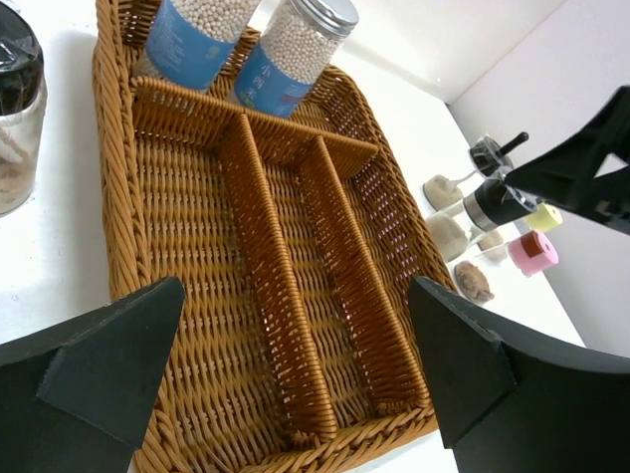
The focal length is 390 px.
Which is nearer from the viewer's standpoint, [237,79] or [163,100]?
[163,100]

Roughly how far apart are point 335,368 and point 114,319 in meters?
0.234

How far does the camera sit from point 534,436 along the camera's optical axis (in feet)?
0.221

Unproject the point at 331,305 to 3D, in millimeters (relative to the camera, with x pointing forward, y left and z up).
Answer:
(337, -15, -60)

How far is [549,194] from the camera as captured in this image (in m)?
0.345

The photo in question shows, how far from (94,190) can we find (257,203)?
116 millimetres

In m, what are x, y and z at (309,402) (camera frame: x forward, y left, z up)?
(0.233, 0.004, -0.101)

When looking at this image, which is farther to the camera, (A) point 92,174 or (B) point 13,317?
(A) point 92,174

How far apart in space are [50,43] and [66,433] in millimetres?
353

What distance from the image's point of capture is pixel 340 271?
34.2cm

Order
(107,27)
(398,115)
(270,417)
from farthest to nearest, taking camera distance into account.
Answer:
(398,115), (107,27), (270,417)

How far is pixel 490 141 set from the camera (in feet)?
1.737

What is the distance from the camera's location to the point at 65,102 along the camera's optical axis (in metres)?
0.295

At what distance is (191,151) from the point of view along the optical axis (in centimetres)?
33.5

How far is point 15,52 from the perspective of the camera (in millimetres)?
164

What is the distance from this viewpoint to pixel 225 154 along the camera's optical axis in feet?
1.088

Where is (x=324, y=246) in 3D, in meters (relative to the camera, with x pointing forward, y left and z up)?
(0.360, -0.009, -0.009)

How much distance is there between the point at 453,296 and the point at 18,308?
227mm

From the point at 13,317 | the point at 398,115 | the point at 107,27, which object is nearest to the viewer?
the point at 13,317

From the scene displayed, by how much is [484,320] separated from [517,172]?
32.9 centimetres

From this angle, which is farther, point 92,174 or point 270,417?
point 92,174

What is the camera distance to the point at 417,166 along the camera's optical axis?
61.2 cm

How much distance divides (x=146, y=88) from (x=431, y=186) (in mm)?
419
